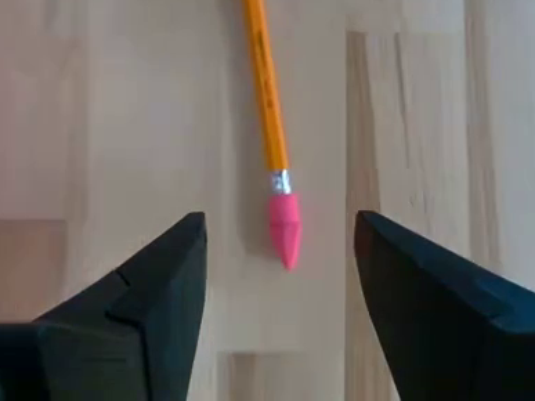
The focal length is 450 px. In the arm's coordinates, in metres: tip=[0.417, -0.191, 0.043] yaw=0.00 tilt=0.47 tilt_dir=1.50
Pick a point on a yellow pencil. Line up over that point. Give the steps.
Yellow pencil: pixel (284, 199)
Where the gripper would land: (268, 220)
Error right in the image ≈ 0.005 m
Error up in the image ≈ 0.007 m
Image right, in the arm's axes = (cos(yaw), sin(yaw)) = (cos(0.00), sin(0.00)) = (1.000, 0.000)
Image up, in the arm's axes = (-sin(yaw), cos(yaw)) = (0.000, 1.000)
Move = error right × image right + error up × image up = 0.005 × (1.000, 0.000) + 0.007 × (0.000, 1.000) = (0.005, 0.007) m
Goal = tip + move = (0.417, -0.191) + (0.005, 0.007) = (0.422, -0.184) m
Length of the move = √(0.005² + 0.007²) = 0.009 m
Lined up before the move (within 0.02 m)? 0.009 < 0.02, so yes
